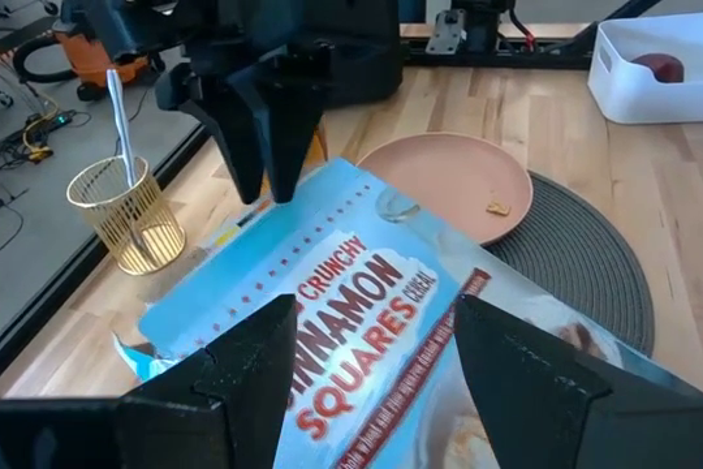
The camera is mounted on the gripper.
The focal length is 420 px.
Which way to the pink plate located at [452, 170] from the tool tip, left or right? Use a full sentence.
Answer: In this image, the pink plate located at [452, 170] sits on the gripper's right.
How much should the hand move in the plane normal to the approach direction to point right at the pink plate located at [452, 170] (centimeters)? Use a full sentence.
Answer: The sideways and vertical offset from the gripper's axis to the pink plate located at [452, 170] is 13 centimeters right and 4 centimeters down.
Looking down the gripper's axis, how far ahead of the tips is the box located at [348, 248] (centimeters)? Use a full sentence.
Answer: Along where the gripper points, the separation between its tips and the box located at [348, 248] is 16 centimeters.
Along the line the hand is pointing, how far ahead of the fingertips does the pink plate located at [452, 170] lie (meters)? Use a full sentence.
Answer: Projected onto the approach axis, the distance from the fingertips to the pink plate located at [452, 170] comes to 0.41 meters.
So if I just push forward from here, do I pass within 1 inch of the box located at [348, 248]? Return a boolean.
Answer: False
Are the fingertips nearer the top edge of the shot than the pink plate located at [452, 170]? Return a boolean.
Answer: False.
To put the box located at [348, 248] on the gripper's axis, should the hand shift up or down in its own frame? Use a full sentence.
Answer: In the gripper's own frame, pointing straight at the box located at [348, 248] requires the gripper to move down.
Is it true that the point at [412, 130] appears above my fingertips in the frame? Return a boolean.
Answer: True.
